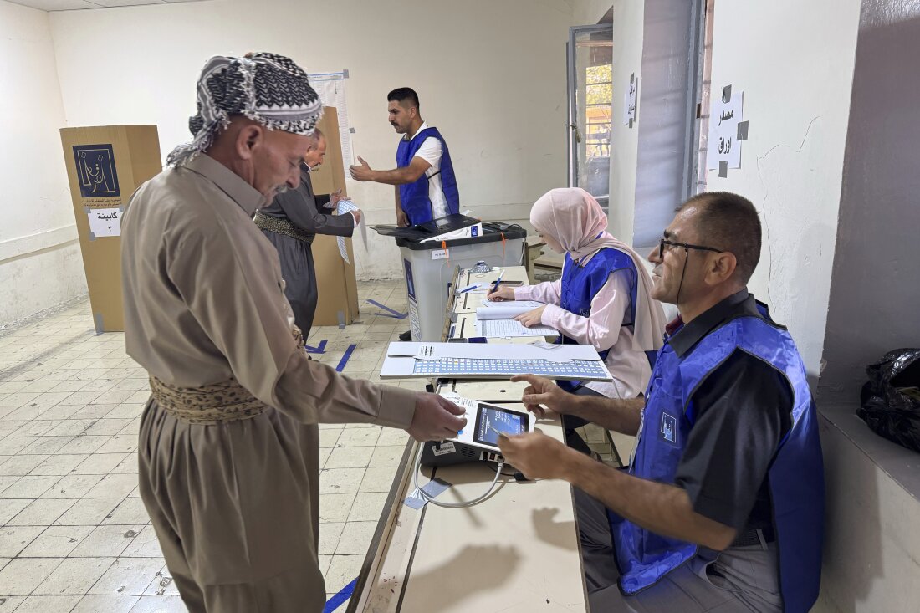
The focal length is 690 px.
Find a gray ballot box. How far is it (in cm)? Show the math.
Location: (444, 262)
Edge pixels: (407, 294), (513, 225)
Apparent size = sqrt((513 - 407)^2 + (294 - 225)^2) = 126 px
Real size: about 66.7 cm
Distance = focal length * real size / apparent size = 690 * 66.7 / 126 = 365.3 cm
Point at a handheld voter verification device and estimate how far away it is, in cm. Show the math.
Location: (477, 433)
Edge pixels: (421, 460), (527, 411)
Apparent size = sqrt((527 - 421)^2 + (460 - 411)^2) = 117 px
Real size: about 25.7 cm
Distance = focal length * real size / apparent size = 690 * 25.7 / 117 = 151.6 cm
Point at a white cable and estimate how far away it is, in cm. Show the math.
Location: (450, 504)
Edge pixels: (412, 478), (491, 492)
Apparent size = sqrt((491 - 412)^2 + (492 - 478)^2) = 80 px
Real size: about 16.7 cm
Distance = focal length * real size / apparent size = 690 * 16.7 / 80 = 144.0 cm
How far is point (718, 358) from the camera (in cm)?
129.3
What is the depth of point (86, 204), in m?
4.574
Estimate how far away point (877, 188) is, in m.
1.414
